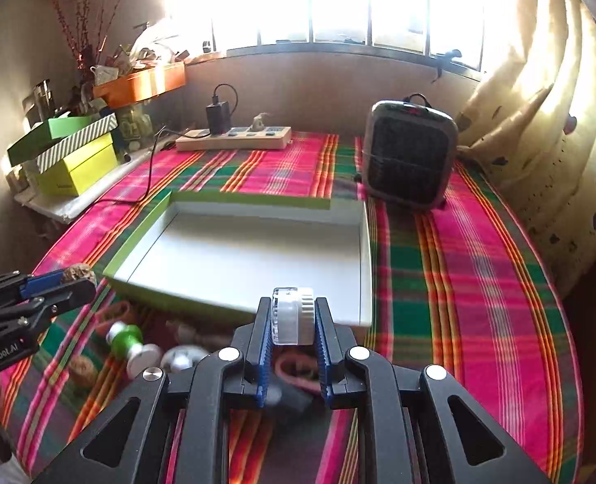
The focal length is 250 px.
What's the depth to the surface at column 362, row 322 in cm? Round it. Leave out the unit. 16
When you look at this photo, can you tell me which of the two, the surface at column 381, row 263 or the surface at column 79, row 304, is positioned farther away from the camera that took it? surface at column 381, row 263
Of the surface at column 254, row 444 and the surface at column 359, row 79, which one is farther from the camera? surface at column 359, row 79
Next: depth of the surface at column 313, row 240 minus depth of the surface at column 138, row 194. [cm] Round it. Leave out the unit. -9
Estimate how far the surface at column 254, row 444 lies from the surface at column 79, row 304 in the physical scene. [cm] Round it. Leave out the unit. 15
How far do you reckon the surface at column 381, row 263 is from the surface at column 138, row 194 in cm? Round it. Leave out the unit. 39
